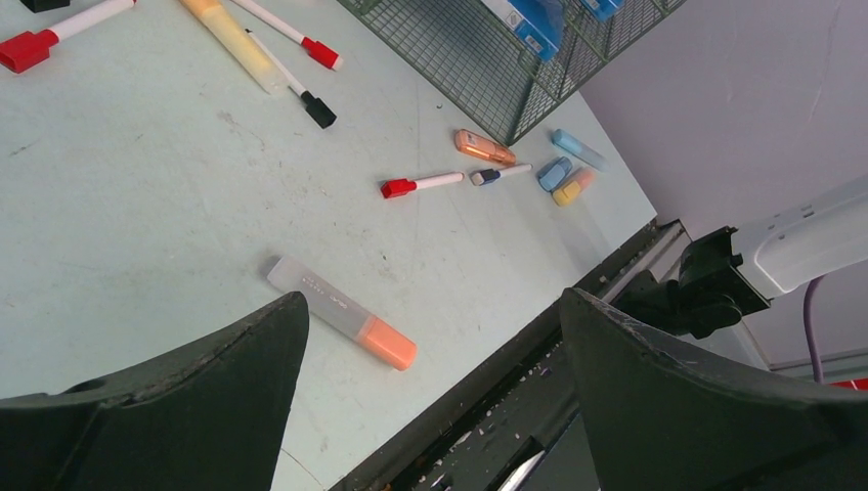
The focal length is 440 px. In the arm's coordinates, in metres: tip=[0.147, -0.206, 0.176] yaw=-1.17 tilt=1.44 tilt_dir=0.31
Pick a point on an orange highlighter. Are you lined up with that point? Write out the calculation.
Orange highlighter: pixel (333, 306)
Going straight down, the gripper lands at: (274, 392)
Error right in the image ≈ 0.026 m
Error up in the image ≈ 0.059 m
Image right, in the arm's axes = (cos(yaw), sin(yaw)) = (cos(-1.17), sin(-1.17)) = (0.390, -0.921)
Image up, in the arm's axes = (-sin(yaw), cos(yaw)) = (0.921, 0.390)
Move = error right × image right + error up × image up = 0.026 × (0.390, -0.921) + 0.059 × (0.921, 0.390) = (0.064, -0.001) m
Goal = tip + move = (0.147, -0.206) + (0.064, -0.001) = (0.211, -0.207) m
Length of the move = √(0.064² + (-0.001)²) = 0.064 m
Lined up (within 0.02 m)? 0.064 ≥ 0.02, so no
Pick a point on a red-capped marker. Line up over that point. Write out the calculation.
Red-capped marker: pixel (396, 188)
Going straight down, the gripper lands at: (274, 392)
Error right in the image ≈ 0.070 m
Error up in the image ≈ 0.181 m
Image right, in the arm's axes = (cos(yaw), sin(yaw)) = (cos(-1.17), sin(-1.17)) = (0.390, -0.921)
Image up, in the arm's axes = (-sin(yaw), cos(yaw)) = (0.921, 0.390)
Move = error right × image right + error up × image up = 0.070 × (0.390, -0.921) + 0.181 × (0.921, 0.390) = (0.194, 0.006) m
Goal = tip + move = (0.147, -0.206) + (0.194, 0.006) = (0.341, -0.200) m
Length of the move = √(0.194² + 0.006²) = 0.194 m
Lined up before moving (within 0.02 m)? 0.194 ≥ 0.02, so no
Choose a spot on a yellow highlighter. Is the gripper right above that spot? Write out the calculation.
Yellow highlighter: pixel (230, 31)
Going straight down, the gripper lands at: (274, 392)
Error right in the image ≈ -0.090 m
Error up in the image ≈ 0.269 m
Image right, in the arm's axes = (cos(yaw), sin(yaw)) = (cos(-1.17), sin(-1.17)) = (0.390, -0.921)
Image up, in the arm's axes = (-sin(yaw), cos(yaw)) = (0.921, 0.390)
Move = error right × image right + error up × image up = -0.090 × (0.390, -0.921) + 0.269 × (0.921, 0.390) = (0.213, 0.188) m
Goal = tip + move = (0.147, -0.206) + (0.213, 0.188) = (0.360, -0.018) m
Length of the move = √(0.213² + 0.188²) = 0.284 m
Lined up (within 0.02 m)? 0.284 ≥ 0.02, so no
